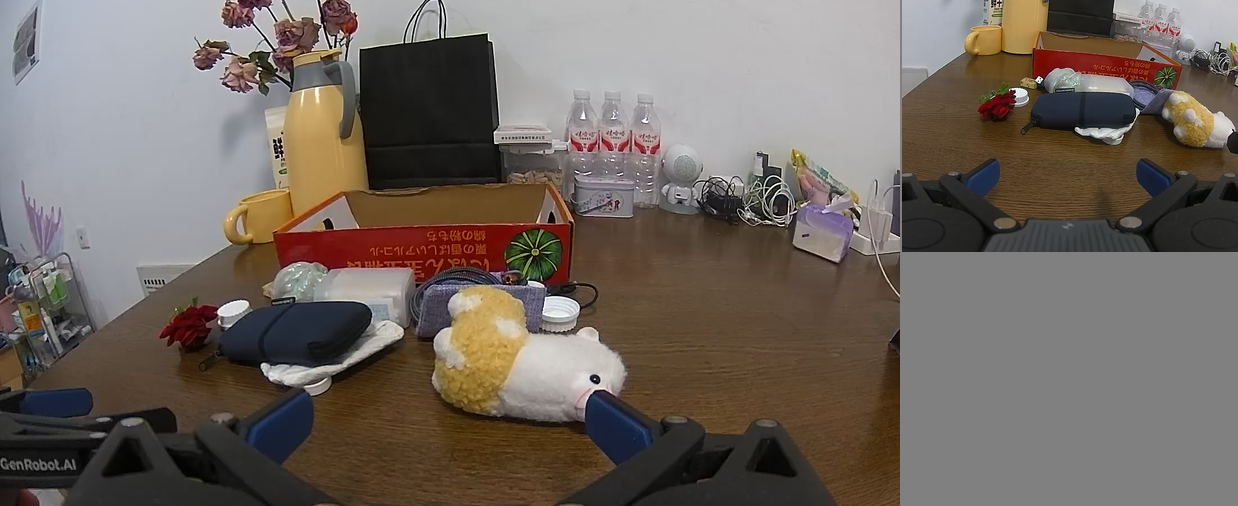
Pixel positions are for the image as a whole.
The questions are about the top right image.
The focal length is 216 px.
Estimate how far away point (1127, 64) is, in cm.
41.9
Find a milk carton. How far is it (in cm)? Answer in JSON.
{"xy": [993, 2], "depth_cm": 60.6}
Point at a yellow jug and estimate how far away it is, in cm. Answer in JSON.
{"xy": [1027, 10], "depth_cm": 55.0}
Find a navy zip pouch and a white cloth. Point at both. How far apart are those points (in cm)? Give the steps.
Navy zip pouch: at (1084, 109), depth ≈ 27.5 cm
White cloth: at (1103, 132), depth ≈ 26.6 cm
Gap in the image plane ≈ 3.7 cm
Depth gap = 27.5 − 26.6 = 0.9 cm
Straight-line distance = √(gap in the image plane² + depth gap²) = √(3.7² + 0.9²) = 3.8 cm
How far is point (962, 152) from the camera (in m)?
0.227
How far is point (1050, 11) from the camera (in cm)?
69.2
